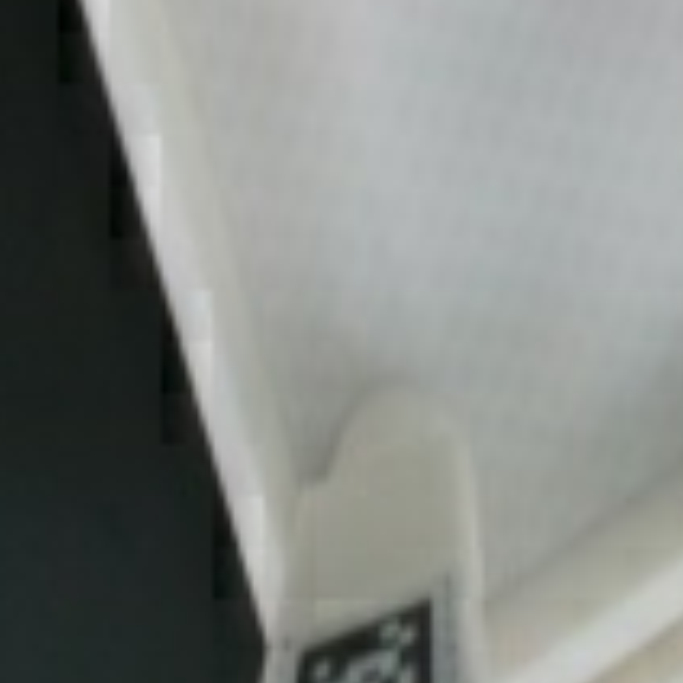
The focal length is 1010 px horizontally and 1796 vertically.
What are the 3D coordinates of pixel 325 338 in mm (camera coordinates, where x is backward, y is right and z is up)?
(-218, -3, 0)

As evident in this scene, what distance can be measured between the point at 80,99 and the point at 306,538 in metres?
0.075

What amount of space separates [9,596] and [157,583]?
0.032 m

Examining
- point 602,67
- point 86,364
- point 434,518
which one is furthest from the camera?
point 86,364

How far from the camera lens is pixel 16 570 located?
233 millimetres

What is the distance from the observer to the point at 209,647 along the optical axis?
0.231 metres

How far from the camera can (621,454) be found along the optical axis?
0.706ft

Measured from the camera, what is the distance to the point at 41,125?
21.9 centimetres

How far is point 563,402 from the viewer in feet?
0.705

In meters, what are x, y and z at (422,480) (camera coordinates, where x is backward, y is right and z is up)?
(-0.186, 0.015, -0.014)

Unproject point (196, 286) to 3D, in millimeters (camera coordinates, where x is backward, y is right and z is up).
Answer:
(-191, -26, 6)

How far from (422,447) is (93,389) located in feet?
0.240

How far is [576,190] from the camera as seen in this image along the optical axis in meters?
0.209

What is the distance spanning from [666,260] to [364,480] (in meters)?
0.071

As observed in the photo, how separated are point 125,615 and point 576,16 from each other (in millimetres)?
122

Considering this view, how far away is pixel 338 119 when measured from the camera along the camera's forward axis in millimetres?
212

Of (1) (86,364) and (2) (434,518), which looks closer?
(2) (434,518)

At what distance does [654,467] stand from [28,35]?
0.456 ft

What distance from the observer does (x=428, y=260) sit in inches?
8.42

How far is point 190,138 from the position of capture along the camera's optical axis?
207 millimetres

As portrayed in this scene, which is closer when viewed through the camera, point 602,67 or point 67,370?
point 602,67

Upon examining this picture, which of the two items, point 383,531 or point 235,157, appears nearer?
point 383,531

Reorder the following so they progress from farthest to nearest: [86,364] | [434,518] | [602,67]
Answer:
[86,364] → [602,67] → [434,518]
